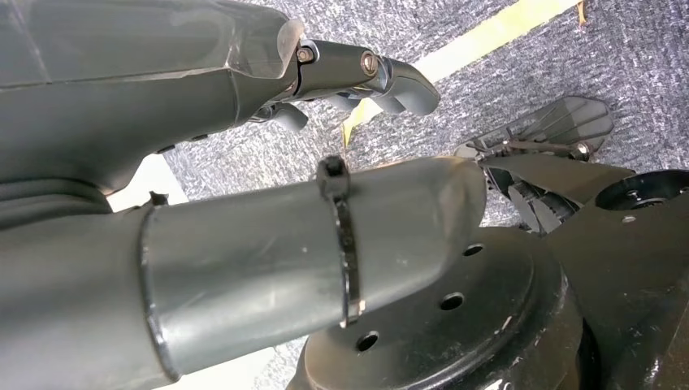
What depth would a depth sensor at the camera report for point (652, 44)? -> 464 mm.
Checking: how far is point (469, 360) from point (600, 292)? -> 94 mm.
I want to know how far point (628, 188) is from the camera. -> 242 mm.
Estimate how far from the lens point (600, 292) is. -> 156 mm.
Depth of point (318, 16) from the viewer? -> 666 mm.
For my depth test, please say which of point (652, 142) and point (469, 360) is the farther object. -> Point (652, 142).
